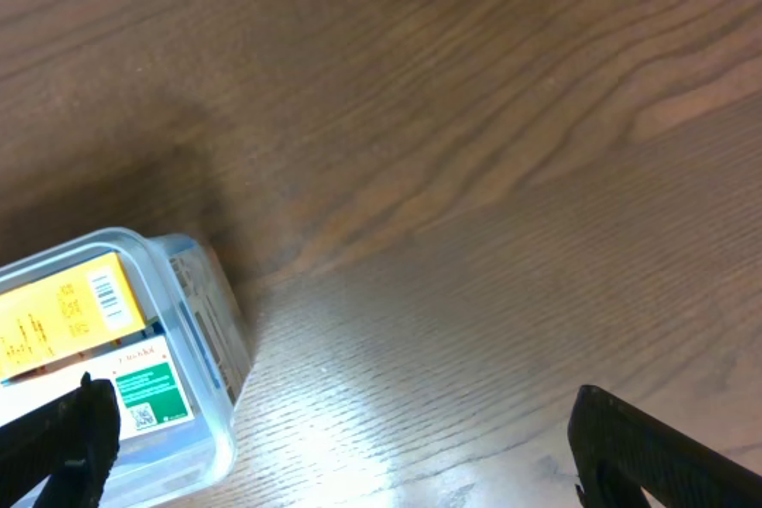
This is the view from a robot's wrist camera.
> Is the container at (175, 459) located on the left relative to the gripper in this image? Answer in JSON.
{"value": true}
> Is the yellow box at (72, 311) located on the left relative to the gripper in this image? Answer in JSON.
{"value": true}
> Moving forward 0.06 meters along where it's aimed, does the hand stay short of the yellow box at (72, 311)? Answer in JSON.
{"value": true}
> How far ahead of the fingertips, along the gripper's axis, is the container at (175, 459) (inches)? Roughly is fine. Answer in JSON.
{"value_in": 4}
